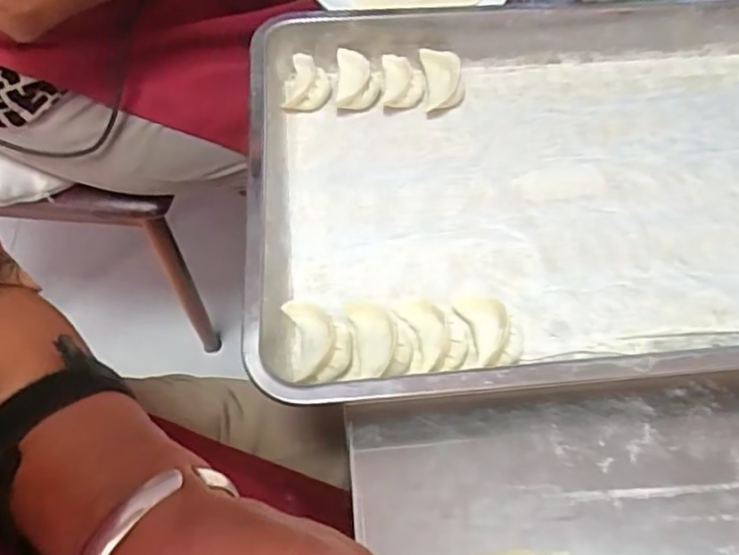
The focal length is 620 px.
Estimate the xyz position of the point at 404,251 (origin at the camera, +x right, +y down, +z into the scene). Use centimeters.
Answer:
(2.5, -1.9, 45.1)

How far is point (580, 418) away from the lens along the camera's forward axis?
39.0cm

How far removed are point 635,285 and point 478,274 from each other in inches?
4.43

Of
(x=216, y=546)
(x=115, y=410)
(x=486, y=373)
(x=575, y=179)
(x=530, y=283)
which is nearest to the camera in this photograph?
(x=216, y=546)

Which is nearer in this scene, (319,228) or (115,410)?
(115,410)

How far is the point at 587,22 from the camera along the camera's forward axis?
0.591 metres

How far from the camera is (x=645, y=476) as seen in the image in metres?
0.370

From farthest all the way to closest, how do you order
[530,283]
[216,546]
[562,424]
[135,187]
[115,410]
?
[135,187], [530,283], [562,424], [115,410], [216,546]

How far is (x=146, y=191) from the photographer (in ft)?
2.291

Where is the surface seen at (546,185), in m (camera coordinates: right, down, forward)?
(0.140, -0.073, 0.489)

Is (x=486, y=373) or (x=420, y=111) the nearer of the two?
(x=486, y=373)

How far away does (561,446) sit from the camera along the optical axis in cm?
37.9

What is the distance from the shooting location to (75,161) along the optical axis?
650 mm

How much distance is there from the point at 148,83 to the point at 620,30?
0.461 metres

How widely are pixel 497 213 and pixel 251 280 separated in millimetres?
201

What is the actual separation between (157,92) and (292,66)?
0.563 ft

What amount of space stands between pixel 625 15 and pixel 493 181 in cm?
25.6

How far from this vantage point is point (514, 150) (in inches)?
20.18

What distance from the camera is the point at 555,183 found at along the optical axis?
1.605ft

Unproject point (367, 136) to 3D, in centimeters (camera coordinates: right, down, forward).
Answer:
(-0.1, -11.7, 51.3)

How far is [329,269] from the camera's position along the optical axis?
0.441 metres

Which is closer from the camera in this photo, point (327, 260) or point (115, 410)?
point (115, 410)

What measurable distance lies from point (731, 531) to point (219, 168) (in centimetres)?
55.2
